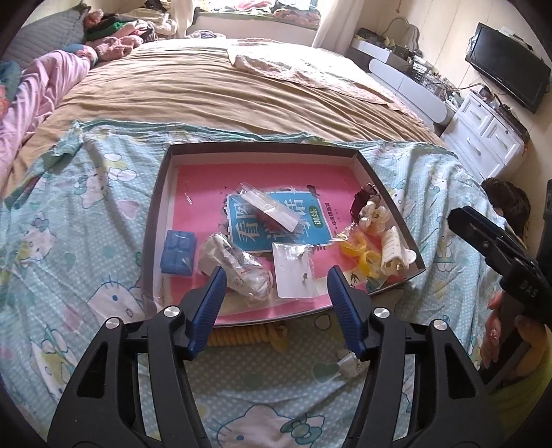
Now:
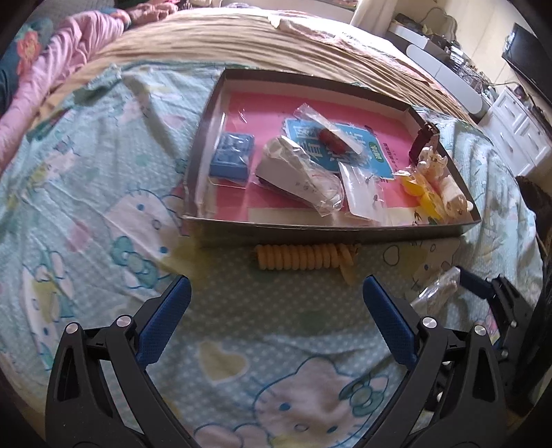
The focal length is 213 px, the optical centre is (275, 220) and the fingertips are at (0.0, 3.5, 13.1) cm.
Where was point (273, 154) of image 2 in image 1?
[209, 254]
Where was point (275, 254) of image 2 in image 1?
[217, 337]
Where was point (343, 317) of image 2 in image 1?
[277, 377]
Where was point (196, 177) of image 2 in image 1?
[151, 278]
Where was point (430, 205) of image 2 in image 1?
[366, 268]
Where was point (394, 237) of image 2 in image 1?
[320, 311]
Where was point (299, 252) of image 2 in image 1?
[235, 334]
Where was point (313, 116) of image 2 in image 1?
[249, 197]
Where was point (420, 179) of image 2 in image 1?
[359, 240]
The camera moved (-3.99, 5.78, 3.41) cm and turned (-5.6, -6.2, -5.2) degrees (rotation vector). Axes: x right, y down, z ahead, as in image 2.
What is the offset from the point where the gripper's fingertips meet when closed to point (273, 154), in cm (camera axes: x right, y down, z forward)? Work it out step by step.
In image 1: (209, 254)
Lens distortion: small
With the camera's turn undone = (209, 254) rotated by (5.6, 6.2, 5.2) degrees = (232, 227)
Shift in y = 227 - 154 = 73 px
Pixels from centre = 227 - 220 = 7 px
Depth = (focal length * move down - pixels from centre * move ahead) / shift = (213 * 5.78 - 7 * 3.41) / 73 = (1231.14 - 23.87) / 73 = 1207.27 / 73 = 16.5 cm
Right of the camera ≈ -0.1 cm
Down from the camera ≈ -5.3 cm
Offset = (right, down, depth) - fingertips = (-0.1, -5.3, 16.5) - (0.0, 3.5, 13.1) = (-0.1, -8.8, 3.4) cm
Is that point where the fingertips would close? no
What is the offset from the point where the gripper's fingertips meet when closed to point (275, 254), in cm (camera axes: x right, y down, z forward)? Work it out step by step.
In image 1: (217, 337)
Lens distortion: too large to triangulate
Depth ≈ 13.5 cm
Right of the camera = (x - centre x) * depth / focal length = (275 - 275) * 13.5 / 213 = 0.0 cm
Down from the camera = (y - centre y) * depth / focal length = (254 - 220) * 13.5 / 213 = 2.2 cm
Offset = (right, down, depth) - fingertips = (0.0, 2.2, 13.5) - (0.0, 3.5, 13.1) = (0.0, -1.3, 0.4) cm
Is that point where the fingertips would close? maybe
